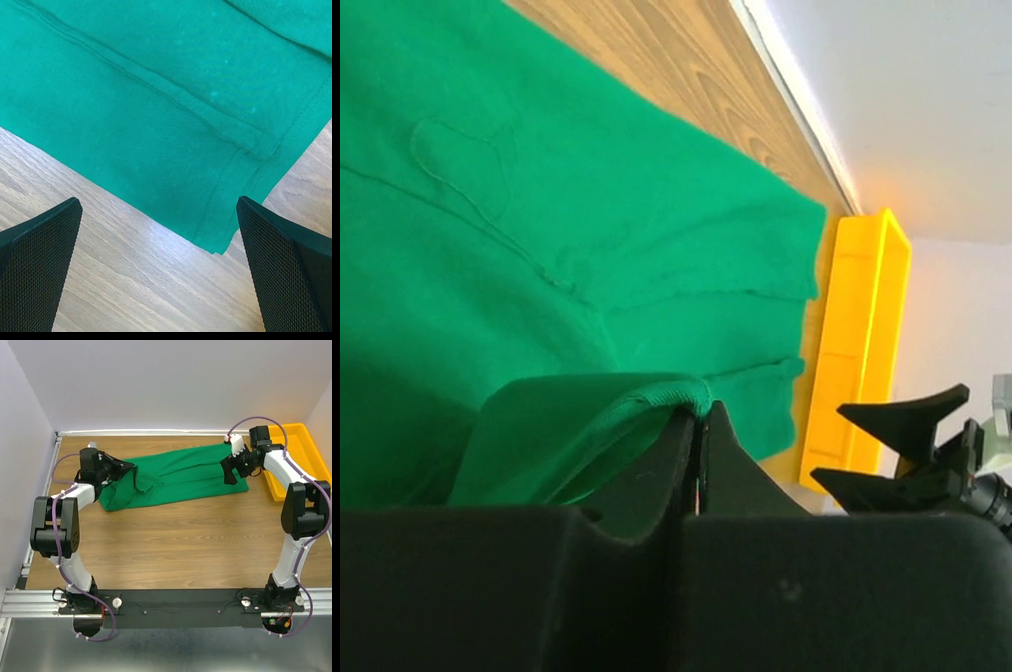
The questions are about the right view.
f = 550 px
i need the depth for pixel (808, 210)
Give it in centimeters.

Its depth is about 55.9 centimeters.

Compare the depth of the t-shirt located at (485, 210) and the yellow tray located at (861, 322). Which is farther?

The yellow tray lies farther out.

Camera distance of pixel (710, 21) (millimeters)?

Somewhere near 361 millimeters.

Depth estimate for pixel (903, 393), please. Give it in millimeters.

Maybe 870 millimeters.

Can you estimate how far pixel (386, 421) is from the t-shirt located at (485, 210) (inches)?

Straight line: 3.4 inches.

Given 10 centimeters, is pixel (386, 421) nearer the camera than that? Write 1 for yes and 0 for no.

0

